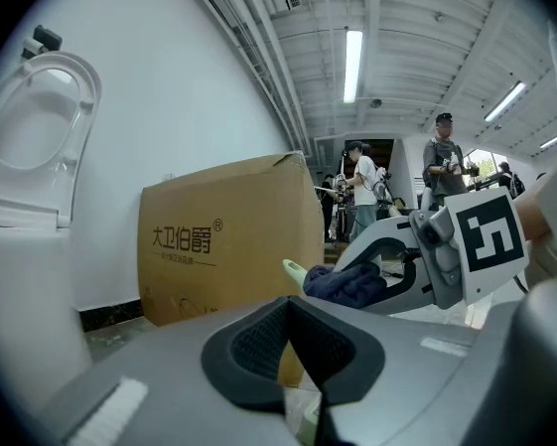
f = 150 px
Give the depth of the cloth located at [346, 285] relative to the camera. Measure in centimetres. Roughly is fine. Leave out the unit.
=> 14
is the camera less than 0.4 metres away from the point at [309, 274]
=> yes
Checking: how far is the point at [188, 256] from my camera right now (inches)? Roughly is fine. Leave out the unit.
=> 17
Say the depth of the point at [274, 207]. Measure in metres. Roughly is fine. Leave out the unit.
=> 0.35
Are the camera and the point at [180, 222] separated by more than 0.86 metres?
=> no
